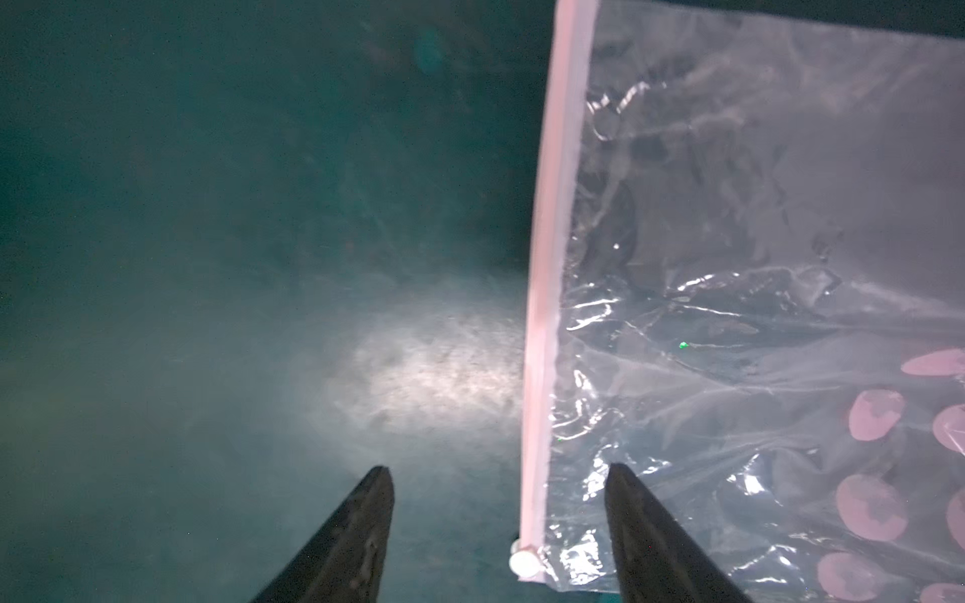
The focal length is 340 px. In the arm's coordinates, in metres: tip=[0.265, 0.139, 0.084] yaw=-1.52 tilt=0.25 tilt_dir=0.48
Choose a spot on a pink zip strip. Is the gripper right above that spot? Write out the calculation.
Pink zip strip: pixel (546, 312)
Spot straight below the gripper: (512, 366)
Offset right in the image ≈ 0.014 m
Offset up in the image ≈ 0.028 m
Image right, in the arm's axes = (cos(yaw), sin(yaw)) = (cos(-1.52), sin(-1.52)) = (0.051, -0.999)
Image up, in the arm's axes = (-sin(yaw), cos(yaw)) = (0.999, 0.051)
Move = offset right · image right + offset up · image up = 0.014 · (0.051, -0.999) + 0.028 · (0.999, 0.051) = (0.029, -0.013) m
New position = tip + move = (0.265, 0.139) + (0.029, -0.013) = (0.294, 0.126) m
Length of the move = √(0.029² + (-0.013)²) = 0.032 m
Lined up (within 0.02 m)? 0.032 ≥ 0.02, so no
